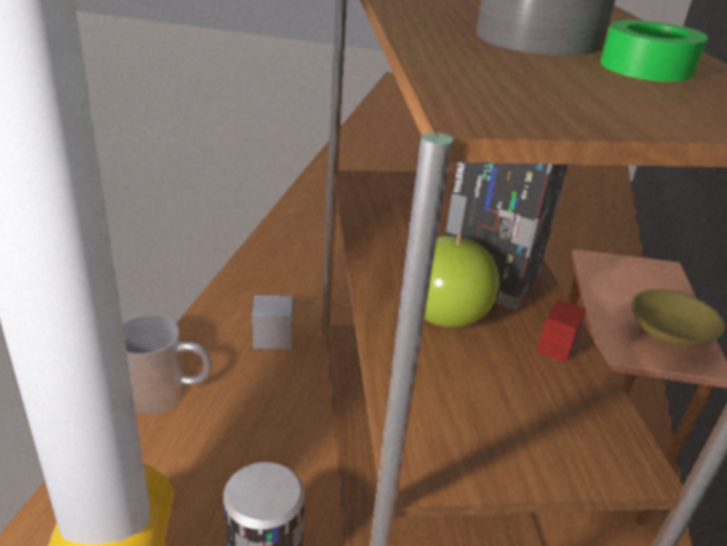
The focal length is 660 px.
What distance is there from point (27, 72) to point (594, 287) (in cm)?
53.8

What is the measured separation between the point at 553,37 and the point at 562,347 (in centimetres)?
23.5

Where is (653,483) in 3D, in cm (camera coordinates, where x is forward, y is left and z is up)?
(41.9, -18.2, -13.3)

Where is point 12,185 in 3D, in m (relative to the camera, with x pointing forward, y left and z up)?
(0.302, 0.162, 0.040)

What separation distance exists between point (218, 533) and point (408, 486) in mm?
310

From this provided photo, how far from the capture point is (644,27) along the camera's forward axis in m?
0.374

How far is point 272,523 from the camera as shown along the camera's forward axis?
50.9 centimetres

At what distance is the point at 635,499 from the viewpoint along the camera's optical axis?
40.8 centimetres

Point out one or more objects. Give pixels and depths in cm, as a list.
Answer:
- mug (160, 366): 72.6 cm
- can (265, 533): 51.1 cm
- block (272, 322): 84.6 cm

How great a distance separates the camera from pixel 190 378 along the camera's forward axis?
77.4 centimetres

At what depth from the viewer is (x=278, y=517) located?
0.512 metres

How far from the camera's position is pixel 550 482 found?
414 millimetres

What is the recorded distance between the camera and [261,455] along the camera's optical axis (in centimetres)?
71.7

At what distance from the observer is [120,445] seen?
41.8cm
